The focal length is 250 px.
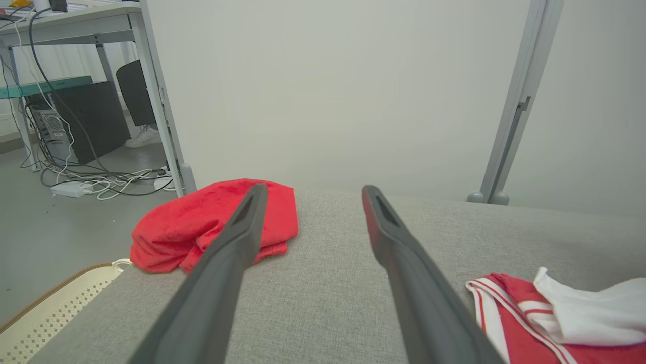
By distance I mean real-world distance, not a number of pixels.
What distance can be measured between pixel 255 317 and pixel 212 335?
0.208 meters

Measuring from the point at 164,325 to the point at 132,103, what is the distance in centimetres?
215.4

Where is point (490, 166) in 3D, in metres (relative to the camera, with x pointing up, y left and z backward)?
(0.028, -0.444, -0.652)

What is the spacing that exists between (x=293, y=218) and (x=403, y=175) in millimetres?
471

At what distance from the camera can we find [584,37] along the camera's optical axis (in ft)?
1.631

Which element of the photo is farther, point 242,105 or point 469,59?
point 242,105

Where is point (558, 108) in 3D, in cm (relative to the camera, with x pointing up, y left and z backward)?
(16.3, -55.8, -56.6)

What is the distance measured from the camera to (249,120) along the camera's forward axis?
75.7 centimetres

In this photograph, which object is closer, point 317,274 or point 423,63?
point 317,274

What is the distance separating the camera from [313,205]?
16.49 inches

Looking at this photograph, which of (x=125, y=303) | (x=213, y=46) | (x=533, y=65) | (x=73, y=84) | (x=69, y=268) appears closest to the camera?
(x=125, y=303)

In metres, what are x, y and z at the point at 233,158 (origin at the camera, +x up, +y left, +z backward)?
(0.061, 0.302, -0.831)

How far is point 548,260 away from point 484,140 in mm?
421

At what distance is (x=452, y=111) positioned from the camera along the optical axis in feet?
2.015

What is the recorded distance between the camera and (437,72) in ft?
1.924

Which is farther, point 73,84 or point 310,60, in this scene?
point 73,84

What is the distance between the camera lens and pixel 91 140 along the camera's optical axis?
154.8 centimetres

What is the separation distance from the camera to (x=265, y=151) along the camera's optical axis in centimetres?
79.1

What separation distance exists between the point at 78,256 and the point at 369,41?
1166 millimetres

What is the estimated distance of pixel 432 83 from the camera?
1.964ft

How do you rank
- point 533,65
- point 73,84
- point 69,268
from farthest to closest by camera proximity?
point 73,84 > point 69,268 > point 533,65

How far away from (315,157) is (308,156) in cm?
2.1

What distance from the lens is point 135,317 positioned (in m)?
0.241
